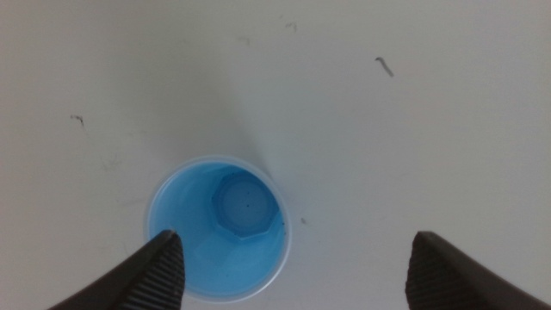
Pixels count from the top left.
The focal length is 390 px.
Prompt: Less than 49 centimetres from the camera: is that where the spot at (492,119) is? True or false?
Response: True.

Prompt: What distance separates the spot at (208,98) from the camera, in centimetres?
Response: About 27.1 centimetres.

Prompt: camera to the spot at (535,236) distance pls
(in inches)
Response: About 9.8 inches.

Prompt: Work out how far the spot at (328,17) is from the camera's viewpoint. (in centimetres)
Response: About 26.0 centimetres.

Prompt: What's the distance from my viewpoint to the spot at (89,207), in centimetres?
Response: About 28.4 centimetres.

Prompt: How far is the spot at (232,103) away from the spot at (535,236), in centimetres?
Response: About 21.5 centimetres.

